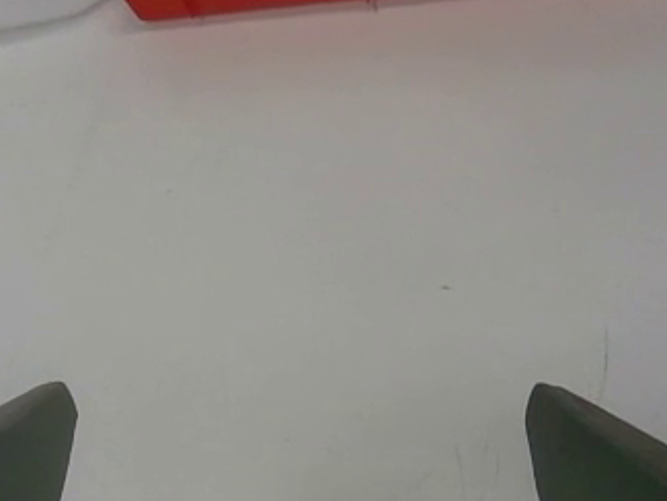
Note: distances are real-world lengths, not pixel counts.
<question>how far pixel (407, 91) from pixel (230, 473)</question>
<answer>approx 273 mm</answer>
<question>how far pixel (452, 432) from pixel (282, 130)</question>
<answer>approx 248 mm</answer>
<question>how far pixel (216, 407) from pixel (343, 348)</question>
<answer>approx 82 mm</answer>
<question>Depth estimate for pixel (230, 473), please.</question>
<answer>That's 433 mm.</answer>
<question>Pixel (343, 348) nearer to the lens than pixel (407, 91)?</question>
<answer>yes</answer>
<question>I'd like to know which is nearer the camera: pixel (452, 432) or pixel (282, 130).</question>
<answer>Looks like pixel (452, 432).</answer>
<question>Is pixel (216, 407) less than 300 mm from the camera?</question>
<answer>no</answer>
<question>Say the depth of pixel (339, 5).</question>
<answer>Maybe 607 mm.</answer>
